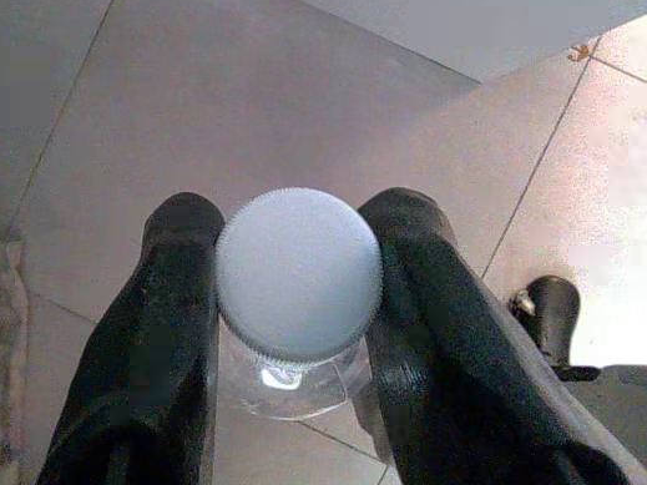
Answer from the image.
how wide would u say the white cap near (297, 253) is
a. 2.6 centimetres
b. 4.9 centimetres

a. 2.6 centimetres

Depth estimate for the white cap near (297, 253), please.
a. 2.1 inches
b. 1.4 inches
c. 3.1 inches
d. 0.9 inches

c. 3.1 inches

